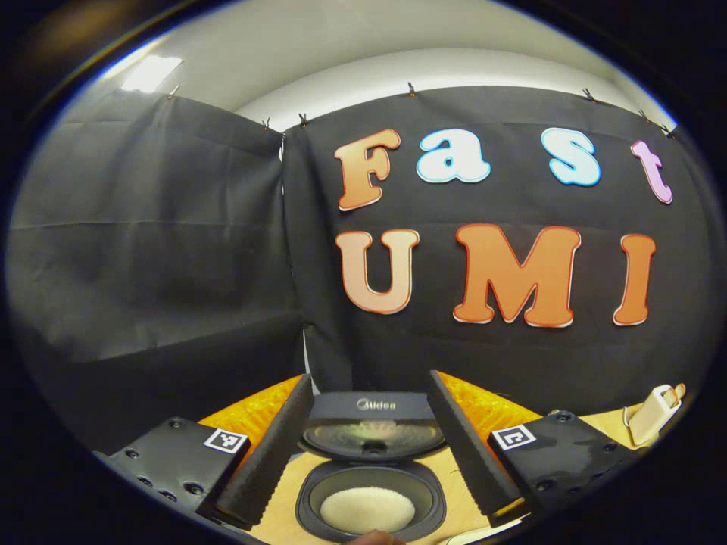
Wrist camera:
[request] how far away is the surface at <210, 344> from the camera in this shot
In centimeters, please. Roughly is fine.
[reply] 62 cm.
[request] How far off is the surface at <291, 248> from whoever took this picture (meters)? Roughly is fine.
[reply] 1.04 m.
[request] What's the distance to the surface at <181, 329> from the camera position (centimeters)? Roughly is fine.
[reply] 53 cm.
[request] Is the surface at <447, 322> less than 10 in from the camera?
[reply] No.
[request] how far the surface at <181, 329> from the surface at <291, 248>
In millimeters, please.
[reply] 629 mm.
